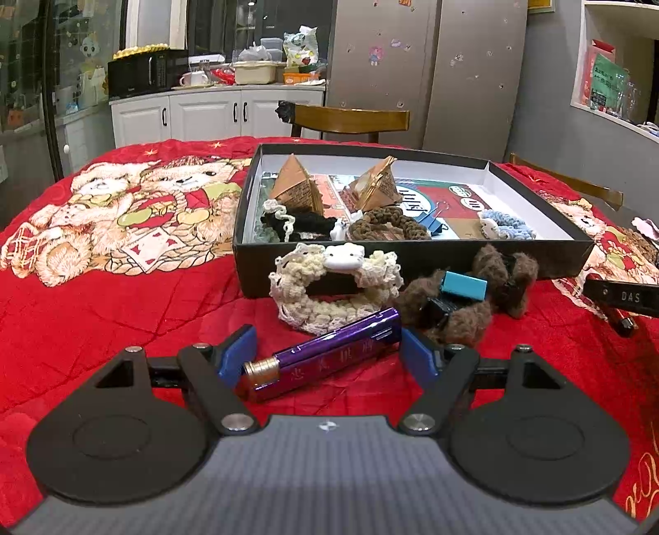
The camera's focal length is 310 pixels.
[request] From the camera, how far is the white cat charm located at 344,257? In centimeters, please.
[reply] 16.3cm or so.
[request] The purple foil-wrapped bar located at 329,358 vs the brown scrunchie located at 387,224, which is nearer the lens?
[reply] The purple foil-wrapped bar, by the look of it.
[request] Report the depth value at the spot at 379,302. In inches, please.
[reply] 6.9in, roughly.
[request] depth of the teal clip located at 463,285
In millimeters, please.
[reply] I'd say 160mm.
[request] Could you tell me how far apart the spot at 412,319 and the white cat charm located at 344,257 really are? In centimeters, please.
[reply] Roughly 5.1cm in a straight line.
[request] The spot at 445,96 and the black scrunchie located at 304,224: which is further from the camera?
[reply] The spot at 445,96 is the more distant one.
